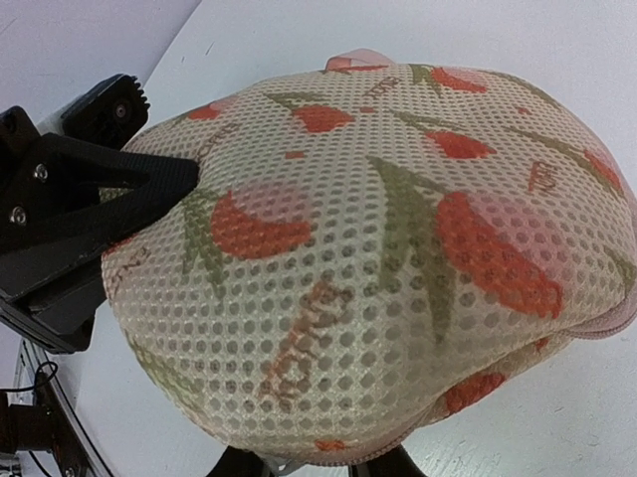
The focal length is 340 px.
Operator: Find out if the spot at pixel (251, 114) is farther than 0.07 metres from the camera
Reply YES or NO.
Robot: YES.
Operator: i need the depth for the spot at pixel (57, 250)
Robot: 0.082 metres.
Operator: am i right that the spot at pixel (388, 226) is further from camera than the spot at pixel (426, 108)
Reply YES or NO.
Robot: NO.
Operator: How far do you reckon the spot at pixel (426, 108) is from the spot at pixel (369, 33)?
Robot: 0.211 metres.
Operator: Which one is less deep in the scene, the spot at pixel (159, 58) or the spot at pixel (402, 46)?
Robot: The spot at pixel (402, 46).
